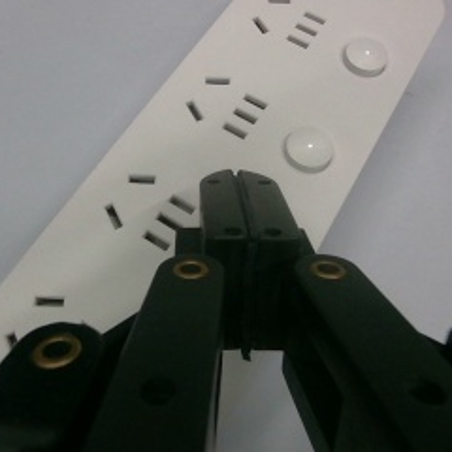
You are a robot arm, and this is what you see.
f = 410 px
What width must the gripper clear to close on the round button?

15 millimeters

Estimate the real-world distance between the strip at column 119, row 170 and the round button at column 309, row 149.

60 millimeters

